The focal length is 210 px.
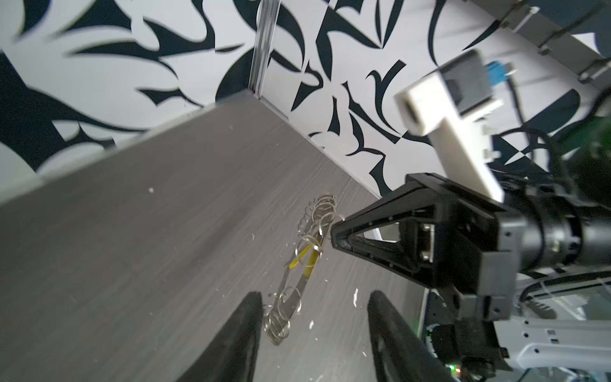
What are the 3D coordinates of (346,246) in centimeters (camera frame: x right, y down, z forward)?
(2.7, 4.8, 17.1)

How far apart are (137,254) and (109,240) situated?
47mm

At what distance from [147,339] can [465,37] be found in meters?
0.72

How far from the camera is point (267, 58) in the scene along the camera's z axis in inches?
25.94

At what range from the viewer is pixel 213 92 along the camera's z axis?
601 millimetres

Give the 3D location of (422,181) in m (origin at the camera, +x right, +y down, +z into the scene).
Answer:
(0.089, -0.001, 0.174)

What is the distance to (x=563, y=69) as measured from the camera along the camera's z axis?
1.231 ft

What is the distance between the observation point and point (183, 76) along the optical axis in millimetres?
497

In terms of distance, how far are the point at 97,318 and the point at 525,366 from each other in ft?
2.05

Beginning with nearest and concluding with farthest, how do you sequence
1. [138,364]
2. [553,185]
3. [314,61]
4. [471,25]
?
[553,185], [138,364], [471,25], [314,61]

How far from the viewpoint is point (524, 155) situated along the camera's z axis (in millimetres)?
466

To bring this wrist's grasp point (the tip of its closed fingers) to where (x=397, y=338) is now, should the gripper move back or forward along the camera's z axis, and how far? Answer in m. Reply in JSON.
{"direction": "back", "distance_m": 0.028}

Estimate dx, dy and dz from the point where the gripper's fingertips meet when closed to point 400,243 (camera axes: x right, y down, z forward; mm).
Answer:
(77, -1, 91)

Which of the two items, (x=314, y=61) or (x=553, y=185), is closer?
(x=553, y=185)

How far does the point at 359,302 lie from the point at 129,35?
633 millimetres

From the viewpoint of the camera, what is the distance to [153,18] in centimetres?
37.9

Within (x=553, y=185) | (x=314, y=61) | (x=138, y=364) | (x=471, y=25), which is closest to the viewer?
(x=553, y=185)

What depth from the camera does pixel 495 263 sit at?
0.12 m

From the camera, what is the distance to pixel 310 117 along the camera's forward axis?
700 millimetres

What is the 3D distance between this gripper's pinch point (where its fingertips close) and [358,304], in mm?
411

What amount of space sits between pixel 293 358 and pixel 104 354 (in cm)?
26.1

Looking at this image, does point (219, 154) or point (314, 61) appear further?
point (314, 61)

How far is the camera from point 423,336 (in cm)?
45.6

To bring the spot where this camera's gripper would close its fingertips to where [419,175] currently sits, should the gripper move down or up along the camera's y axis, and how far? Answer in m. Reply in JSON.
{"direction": "up", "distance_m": 0.056}

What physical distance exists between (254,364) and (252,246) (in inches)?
14.13

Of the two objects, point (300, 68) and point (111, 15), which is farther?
point (300, 68)

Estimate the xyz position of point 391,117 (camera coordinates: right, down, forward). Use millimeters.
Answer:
(208, -162, 569)
